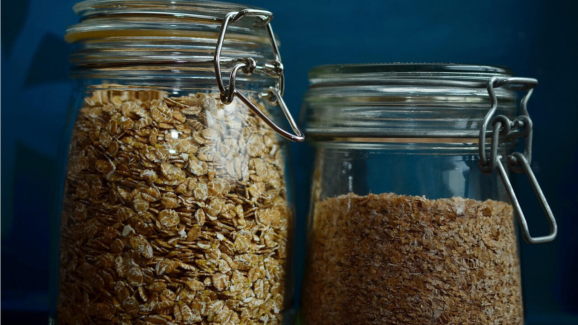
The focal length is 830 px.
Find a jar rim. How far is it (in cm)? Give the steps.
Location: (402, 101)
Endpoints: (305, 104), (516, 96)
Apparent span = sqrt((516 - 305)^2 + (104 - 96)^2) = 211 px
True span ≈ 9.7 cm
Depth = focal length * true span / apparent span = 830 * 9.7 / 211 = 38.2 cm
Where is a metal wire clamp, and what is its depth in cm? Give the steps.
Location: (515, 157)
Endpoints: (497, 77), (533, 243)
Apparent span = sqrt((533 - 497)^2 + (243 - 77)^2) = 170 px
True span ≈ 7.7 cm
Depth = focal length * true span / apparent span = 830 * 7.7 / 170 = 37.6 cm
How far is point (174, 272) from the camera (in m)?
0.36
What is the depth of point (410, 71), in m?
0.38
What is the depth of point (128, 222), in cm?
35.9
